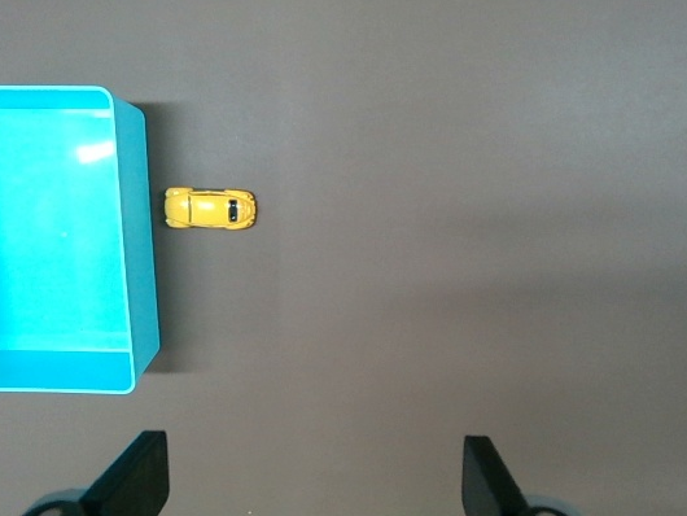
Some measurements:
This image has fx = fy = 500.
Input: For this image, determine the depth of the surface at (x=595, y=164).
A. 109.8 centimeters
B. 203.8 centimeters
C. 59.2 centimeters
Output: C. 59.2 centimeters
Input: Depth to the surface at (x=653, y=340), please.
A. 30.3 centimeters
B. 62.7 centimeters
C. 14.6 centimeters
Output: B. 62.7 centimeters
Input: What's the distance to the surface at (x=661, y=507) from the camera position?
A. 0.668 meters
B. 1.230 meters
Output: A. 0.668 meters
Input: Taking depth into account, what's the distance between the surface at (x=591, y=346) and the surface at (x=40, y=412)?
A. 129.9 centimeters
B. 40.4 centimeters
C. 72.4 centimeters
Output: C. 72.4 centimeters
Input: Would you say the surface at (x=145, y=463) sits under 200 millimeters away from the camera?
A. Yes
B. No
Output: A. Yes
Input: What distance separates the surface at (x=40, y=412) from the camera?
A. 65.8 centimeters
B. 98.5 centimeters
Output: A. 65.8 centimeters
